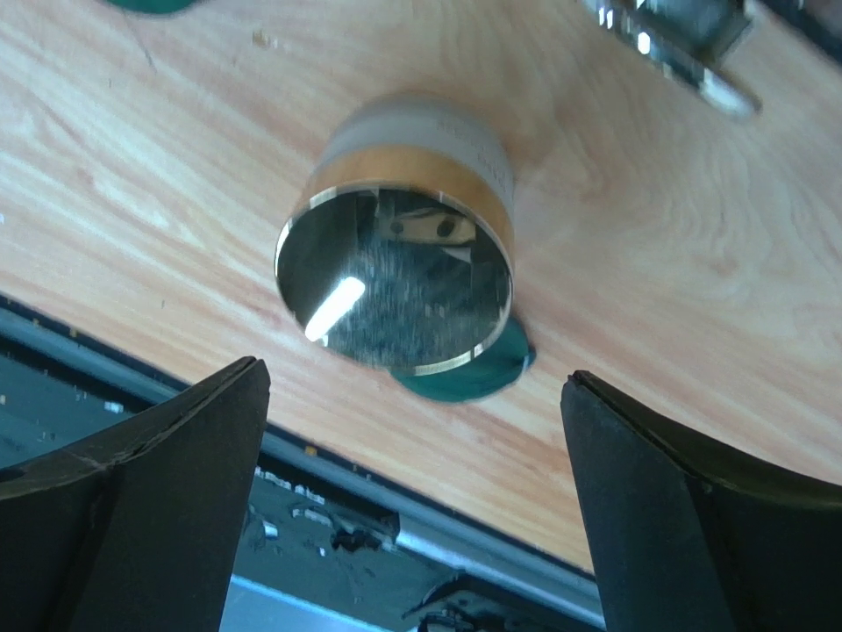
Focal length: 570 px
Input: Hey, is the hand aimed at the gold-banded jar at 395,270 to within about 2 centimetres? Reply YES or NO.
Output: NO
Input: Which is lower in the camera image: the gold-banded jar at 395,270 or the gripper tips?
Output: the gripper tips
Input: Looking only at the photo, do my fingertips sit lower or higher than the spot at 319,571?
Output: higher
